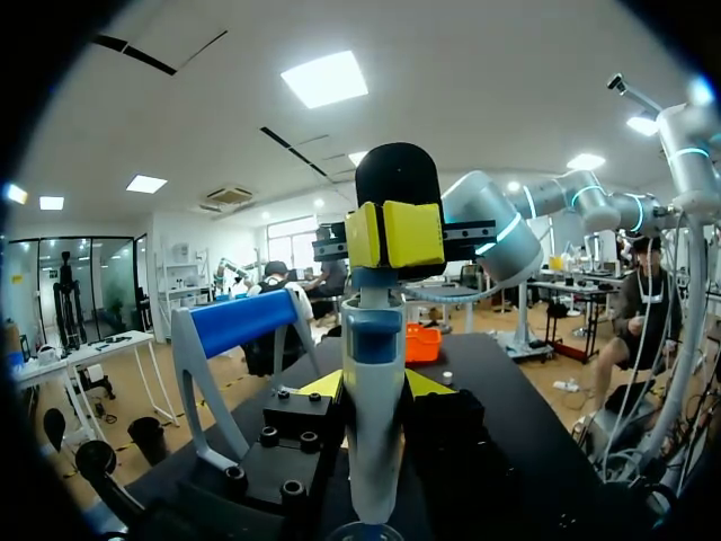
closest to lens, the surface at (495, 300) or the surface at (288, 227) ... The surface at (495, 300)
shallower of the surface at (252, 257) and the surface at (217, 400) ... The surface at (217, 400)
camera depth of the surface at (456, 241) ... 0.16 metres
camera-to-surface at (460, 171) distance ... 3.69 metres
